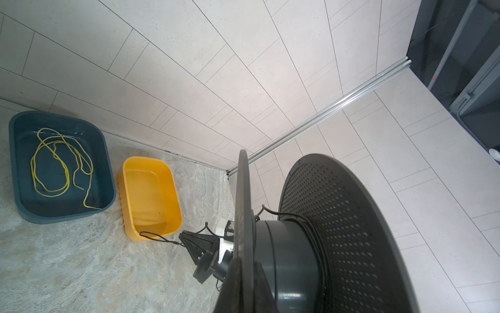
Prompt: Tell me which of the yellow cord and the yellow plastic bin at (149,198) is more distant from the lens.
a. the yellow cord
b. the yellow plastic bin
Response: b. the yellow plastic bin

